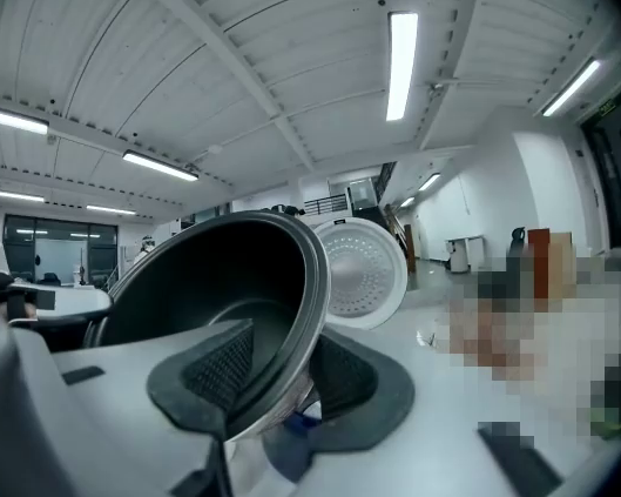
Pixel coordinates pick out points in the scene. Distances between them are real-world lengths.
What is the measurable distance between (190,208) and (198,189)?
3.264 feet

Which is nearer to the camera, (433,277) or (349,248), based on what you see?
(349,248)

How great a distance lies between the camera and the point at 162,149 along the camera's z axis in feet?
5.999

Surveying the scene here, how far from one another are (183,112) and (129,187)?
2565 mm

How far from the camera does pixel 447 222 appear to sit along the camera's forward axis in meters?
4.185

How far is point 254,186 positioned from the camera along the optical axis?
3.524 meters

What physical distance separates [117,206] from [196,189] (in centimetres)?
210.3

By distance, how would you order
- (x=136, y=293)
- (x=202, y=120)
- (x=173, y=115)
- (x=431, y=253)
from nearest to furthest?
(x=136, y=293), (x=173, y=115), (x=202, y=120), (x=431, y=253)

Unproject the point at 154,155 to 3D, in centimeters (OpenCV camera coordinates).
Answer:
(-230.6, -138.9, 182.7)

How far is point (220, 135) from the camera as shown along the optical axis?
1.965 m

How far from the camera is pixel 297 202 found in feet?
10.903

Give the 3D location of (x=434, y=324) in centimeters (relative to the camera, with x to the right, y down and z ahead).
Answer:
(165.9, 100.9, 208.0)

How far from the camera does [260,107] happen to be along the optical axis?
1657 millimetres

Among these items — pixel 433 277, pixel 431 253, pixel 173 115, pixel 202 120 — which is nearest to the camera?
pixel 173 115

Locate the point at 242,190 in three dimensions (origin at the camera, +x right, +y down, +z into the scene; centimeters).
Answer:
(-149.7, -128.4, 361.2)

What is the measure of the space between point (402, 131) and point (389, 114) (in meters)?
1.245

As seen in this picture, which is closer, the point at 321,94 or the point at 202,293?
the point at 202,293

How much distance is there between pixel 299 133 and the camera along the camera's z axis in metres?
2.297

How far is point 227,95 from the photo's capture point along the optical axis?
1.361 metres

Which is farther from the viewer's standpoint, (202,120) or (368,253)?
(202,120)

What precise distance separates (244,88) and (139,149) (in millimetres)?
1783

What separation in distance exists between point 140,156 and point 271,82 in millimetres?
1790

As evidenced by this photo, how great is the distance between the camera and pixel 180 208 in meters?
4.085
